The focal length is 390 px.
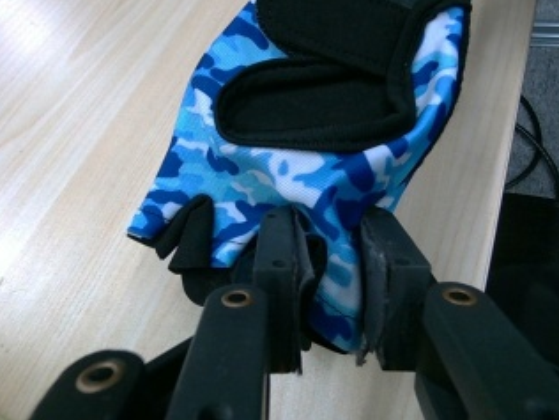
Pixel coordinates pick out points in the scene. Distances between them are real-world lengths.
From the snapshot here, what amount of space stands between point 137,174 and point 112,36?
0.121 meters

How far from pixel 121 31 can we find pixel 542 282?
298 millimetres

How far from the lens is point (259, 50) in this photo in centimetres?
9.9

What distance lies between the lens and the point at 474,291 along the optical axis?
0.067m

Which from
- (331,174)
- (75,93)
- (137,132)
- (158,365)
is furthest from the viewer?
(75,93)

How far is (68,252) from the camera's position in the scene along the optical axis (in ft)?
0.571

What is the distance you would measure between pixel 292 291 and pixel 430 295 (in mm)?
25

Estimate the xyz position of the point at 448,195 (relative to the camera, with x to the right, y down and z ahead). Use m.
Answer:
(0.064, -0.005, 0.143)

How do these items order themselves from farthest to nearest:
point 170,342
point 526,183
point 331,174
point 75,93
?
point 526,183 > point 75,93 > point 170,342 > point 331,174

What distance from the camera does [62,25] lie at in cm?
27.2

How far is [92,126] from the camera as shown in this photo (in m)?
0.212

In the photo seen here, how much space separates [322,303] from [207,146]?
1.97 inches

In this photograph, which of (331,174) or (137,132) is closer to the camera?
(331,174)

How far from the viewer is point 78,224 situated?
18.0cm

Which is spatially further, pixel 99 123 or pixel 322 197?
pixel 99 123

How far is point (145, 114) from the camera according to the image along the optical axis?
20.6 centimetres

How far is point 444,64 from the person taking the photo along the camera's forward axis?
0.276ft

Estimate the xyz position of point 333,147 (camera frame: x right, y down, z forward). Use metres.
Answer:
(0.012, -0.014, 0.087)

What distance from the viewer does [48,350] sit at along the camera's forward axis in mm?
153

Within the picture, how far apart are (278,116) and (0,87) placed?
0.246 meters

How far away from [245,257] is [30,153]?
17.5 cm

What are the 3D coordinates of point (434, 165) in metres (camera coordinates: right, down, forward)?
(0.061, -0.018, 0.150)

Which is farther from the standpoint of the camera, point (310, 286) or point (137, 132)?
point (137, 132)
